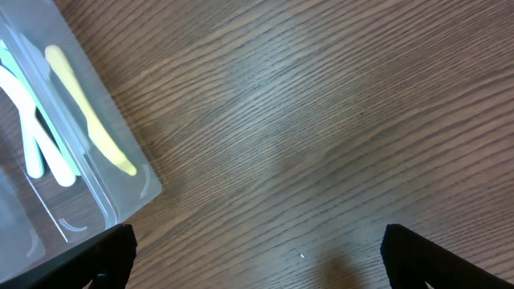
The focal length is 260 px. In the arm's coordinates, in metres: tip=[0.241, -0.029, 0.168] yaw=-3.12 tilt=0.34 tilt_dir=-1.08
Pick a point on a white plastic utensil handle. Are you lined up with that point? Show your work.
White plastic utensil handle: pixel (13, 87)
Going straight down, the gripper lands at: (282, 155)
Error right in the image ≈ -0.320 m
Error up in the image ≈ 0.071 m
Image right, in the arm's axes = (cos(yaw), sin(yaw)) = (cos(-3.12), sin(-3.12)) = (-1.000, -0.022)
Image up, in the arm's axes = (-sin(yaw), cos(yaw)) = (0.022, -1.000)
Move = error right × image right + error up × image up = -0.320 × (-1.000, -0.022) + 0.071 × (0.022, -1.000) = (0.322, -0.064) m
Target = tip + move = (0.241, -0.029) + (0.322, -0.064) = (0.563, -0.093) m
Length of the move = √(0.322² + (-0.064)²) = 0.328 m
Lined up (within 0.02 m)? 0.328 ≥ 0.02, so no
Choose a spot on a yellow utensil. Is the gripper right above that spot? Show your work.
Yellow utensil: pixel (54, 54)
Going straight down, the gripper lands at: (282, 155)
Error right in the image ≈ -0.263 m
Error up in the image ≈ 0.109 m
Image right, in the arm's axes = (cos(yaw), sin(yaw)) = (cos(-3.12), sin(-3.12)) = (-1.000, -0.022)
Image up, in the arm's axes = (-sin(yaw), cos(yaw)) = (0.022, -1.000)
Move = error right × image right + error up × image up = -0.263 × (-1.000, -0.022) + 0.109 × (0.022, -1.000) = (0.265, -0.103) m
Target = tip + move = (0.241, -0.029) + (0.265, -0.103) = (0.506, -0.132) m
Length of the move = √(0.265² + (-0.103)²) = 0.284 m
Lined up (within 0.02 m)? 0.284 ≥ 0.02, so no
